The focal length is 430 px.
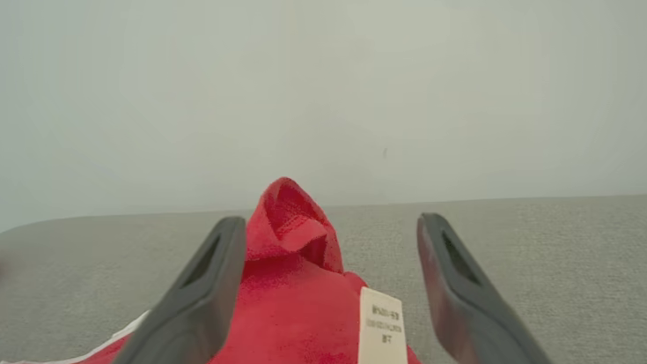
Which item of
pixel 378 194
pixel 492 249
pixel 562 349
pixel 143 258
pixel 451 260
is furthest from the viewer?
pixel 378 194

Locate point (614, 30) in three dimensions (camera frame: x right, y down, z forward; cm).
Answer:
(33.2, -17.3, 48.0)

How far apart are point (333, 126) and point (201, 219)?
0.234m

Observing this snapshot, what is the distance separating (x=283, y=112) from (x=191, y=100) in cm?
15.1

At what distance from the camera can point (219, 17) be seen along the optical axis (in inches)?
24.37

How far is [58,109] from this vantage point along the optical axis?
767 mm

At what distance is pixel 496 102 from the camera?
54.6 cm

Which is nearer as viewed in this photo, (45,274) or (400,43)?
(45,274)

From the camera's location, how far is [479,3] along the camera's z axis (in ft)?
1.689

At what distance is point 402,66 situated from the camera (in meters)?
0.567

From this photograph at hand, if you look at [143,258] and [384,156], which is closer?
[143,258]

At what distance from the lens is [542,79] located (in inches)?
20.50

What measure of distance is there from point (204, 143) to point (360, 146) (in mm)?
254

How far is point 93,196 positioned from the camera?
2.682ft

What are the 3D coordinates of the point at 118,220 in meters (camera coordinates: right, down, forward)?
(-0.254, 0.049, 0.545)

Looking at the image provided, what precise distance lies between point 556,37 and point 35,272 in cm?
62.7

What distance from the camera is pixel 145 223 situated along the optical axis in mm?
512

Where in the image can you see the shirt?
(311, 359)
